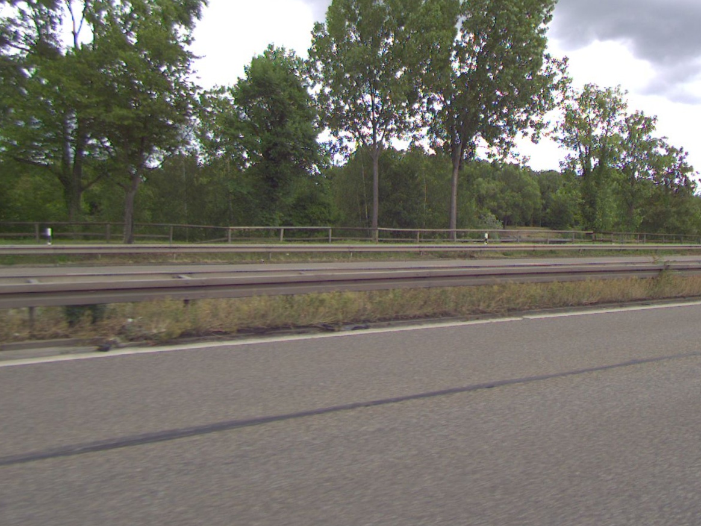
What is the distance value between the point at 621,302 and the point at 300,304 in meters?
6.99

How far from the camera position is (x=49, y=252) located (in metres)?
22.6

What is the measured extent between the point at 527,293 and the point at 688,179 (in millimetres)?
51453

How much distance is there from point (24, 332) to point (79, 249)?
1633 centimetres

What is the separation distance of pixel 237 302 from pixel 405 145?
3842 cm

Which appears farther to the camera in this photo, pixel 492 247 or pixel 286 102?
pixel 492 247

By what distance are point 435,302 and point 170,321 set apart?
4.42 m

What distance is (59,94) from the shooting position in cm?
2143

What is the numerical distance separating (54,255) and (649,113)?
46.4 m

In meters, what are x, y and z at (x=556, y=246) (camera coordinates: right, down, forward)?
(12.52, -0.95, 35.28)

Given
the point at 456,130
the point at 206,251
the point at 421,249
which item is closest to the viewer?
the point at 206,251

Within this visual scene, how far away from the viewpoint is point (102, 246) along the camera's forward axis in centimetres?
2279

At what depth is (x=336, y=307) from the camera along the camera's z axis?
933 cm

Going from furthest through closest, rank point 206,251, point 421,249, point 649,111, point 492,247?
point 649,111 > point 492,247 > point 421,249 > point 206,251

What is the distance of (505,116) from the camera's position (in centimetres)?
3457

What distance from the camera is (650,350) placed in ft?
24.0

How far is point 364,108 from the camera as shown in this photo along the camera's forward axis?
35.0 metres

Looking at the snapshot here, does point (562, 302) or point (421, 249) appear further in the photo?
point (421, 249)

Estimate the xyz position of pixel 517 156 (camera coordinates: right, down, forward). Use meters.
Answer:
(11.25, -6.87, 39.00)

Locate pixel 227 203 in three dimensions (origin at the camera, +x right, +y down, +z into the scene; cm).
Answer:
(-714, -333, 3515)

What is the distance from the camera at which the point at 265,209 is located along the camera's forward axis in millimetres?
32463

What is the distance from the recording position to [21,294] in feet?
25.6
